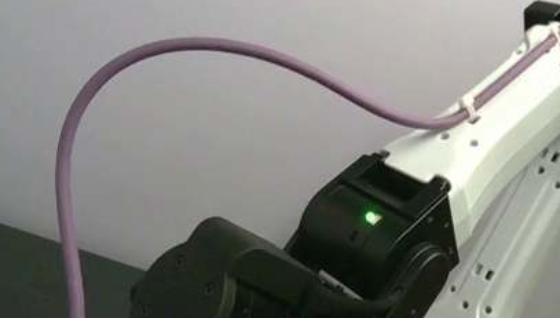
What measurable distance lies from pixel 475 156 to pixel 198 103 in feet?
1.606

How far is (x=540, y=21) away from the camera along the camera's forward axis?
0.414m

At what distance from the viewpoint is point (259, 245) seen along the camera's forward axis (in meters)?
0.273

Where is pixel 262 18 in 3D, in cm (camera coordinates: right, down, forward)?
(-1.9, -16.7, 73.6)

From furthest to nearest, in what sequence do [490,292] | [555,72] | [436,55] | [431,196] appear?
[436,55] → [490,292] → [555,72] → [431,196]

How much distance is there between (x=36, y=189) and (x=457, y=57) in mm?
568

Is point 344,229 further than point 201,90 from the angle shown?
No

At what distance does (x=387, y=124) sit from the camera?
28.28 inches

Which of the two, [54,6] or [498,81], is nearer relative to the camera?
[498,81]

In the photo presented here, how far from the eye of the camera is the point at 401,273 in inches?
11.61

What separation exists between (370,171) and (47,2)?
60.3cm

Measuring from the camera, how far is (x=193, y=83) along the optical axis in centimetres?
76.6

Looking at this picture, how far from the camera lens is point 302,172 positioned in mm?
751

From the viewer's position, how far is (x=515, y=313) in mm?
425

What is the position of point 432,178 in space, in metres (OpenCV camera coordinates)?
(0.083, 0.010, 0.318)

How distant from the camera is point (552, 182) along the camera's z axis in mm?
424

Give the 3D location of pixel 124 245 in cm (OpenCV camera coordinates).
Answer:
(-20.2, 11.5, 81.5)

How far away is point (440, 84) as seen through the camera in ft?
2.305

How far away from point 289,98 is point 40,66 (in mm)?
323

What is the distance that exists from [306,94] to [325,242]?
0.437 metres

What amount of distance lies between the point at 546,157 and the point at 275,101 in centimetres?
38.3

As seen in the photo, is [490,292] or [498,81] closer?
[498,81]

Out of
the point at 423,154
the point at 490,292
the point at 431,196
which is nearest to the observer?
the point at 431,196
